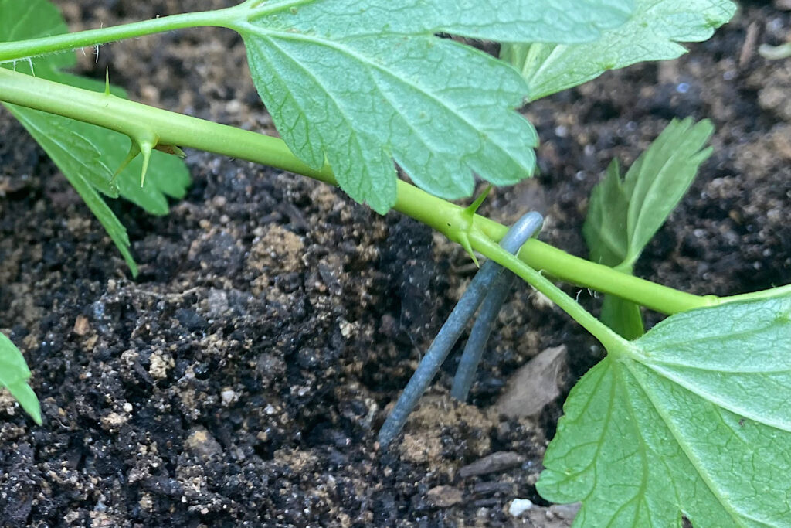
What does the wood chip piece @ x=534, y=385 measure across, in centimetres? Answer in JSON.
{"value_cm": 0.8}
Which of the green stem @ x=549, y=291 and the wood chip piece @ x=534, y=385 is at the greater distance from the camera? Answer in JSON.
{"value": "wood chip piece"}
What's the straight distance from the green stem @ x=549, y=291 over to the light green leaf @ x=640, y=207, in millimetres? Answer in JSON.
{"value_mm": 40}
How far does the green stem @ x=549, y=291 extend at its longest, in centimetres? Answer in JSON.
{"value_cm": 2.8}
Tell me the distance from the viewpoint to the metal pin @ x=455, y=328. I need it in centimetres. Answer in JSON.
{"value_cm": 16.3}
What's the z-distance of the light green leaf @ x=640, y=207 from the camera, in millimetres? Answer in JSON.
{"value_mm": 182}
